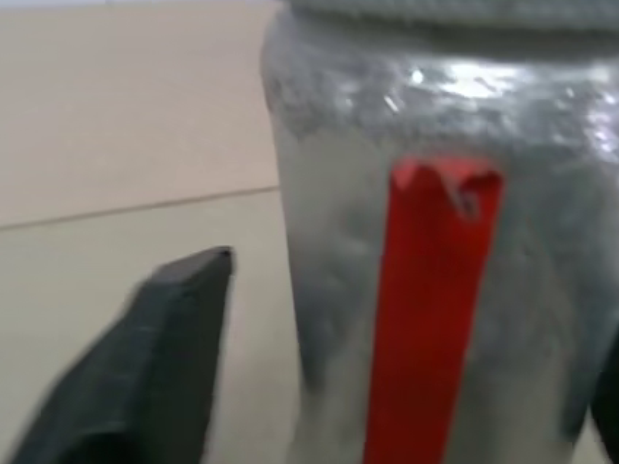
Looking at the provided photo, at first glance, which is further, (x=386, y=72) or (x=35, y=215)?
(x=35, y=215)

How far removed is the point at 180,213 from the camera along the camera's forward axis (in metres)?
0.228

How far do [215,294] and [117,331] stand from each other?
0.021 meters

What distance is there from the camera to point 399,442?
0.221 ft

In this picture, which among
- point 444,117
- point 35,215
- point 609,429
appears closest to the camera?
point 444,117

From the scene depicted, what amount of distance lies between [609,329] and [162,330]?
0.180 feet

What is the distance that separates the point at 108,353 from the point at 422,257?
3.7 cm

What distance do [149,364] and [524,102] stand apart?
4.9cm

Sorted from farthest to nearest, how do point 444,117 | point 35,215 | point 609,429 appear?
point 35,215 → point 609,429 → point 444,117

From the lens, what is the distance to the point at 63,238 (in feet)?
0.699

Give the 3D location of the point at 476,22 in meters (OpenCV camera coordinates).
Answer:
(0.016, -0.020, 0.053)

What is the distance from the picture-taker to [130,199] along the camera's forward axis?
0.239m

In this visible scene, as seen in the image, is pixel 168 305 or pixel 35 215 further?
pixel 35 215

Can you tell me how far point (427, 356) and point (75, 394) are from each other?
39 millimetres

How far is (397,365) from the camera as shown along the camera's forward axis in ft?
0.205

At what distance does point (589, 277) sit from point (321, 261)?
2.9 centimetres

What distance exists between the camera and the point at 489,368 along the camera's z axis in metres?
0.064

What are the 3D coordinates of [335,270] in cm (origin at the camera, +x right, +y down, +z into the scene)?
(0.3, 0.4, 6.5)

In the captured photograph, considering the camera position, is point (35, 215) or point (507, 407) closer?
point (507, 407)

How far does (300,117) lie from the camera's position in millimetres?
62

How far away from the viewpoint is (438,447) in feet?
0.222

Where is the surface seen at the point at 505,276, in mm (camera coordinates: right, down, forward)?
(21, 5, 59)

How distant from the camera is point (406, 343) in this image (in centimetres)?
6.2
